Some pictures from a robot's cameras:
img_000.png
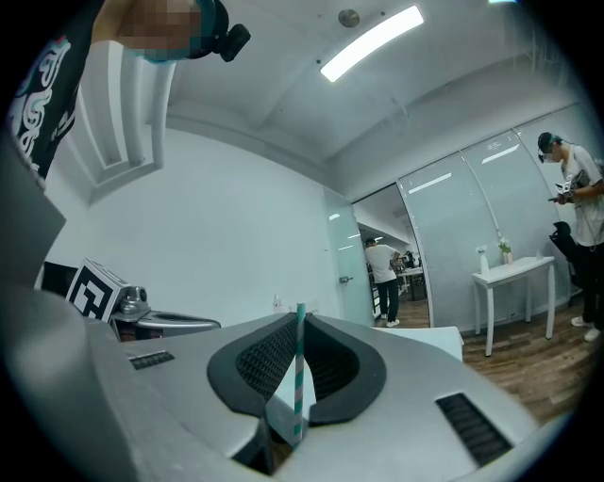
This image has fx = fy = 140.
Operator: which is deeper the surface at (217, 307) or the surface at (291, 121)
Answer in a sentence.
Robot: The surface at (291, 121) is the farther one.
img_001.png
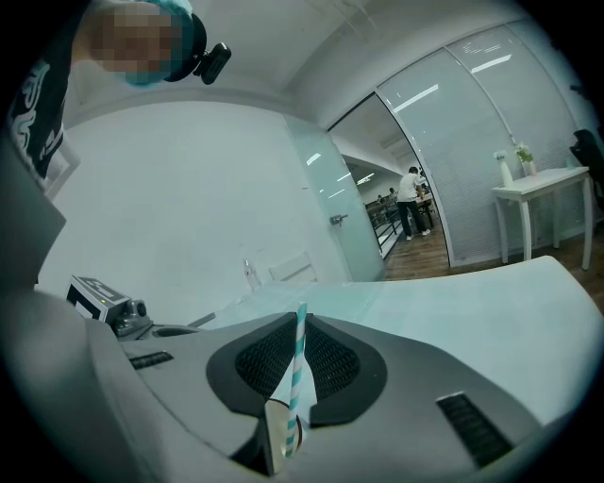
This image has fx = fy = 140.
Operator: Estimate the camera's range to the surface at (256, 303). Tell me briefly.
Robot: Estimated at 0.62 m.
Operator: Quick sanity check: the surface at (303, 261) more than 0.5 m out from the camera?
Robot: yep
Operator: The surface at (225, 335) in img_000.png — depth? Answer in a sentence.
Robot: The depth is 0.07 m.
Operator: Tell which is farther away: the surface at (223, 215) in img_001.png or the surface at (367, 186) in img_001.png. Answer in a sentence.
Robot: That would be the surface at (367, 186) in img_001.png.
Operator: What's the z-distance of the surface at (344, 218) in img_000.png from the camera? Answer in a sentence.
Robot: The camera is 2.19 m from the surface at (344, 218) in img_000.png.
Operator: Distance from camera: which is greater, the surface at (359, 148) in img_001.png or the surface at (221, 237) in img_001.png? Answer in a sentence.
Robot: The surface at (359, 148) in img_001.png sits farther back.
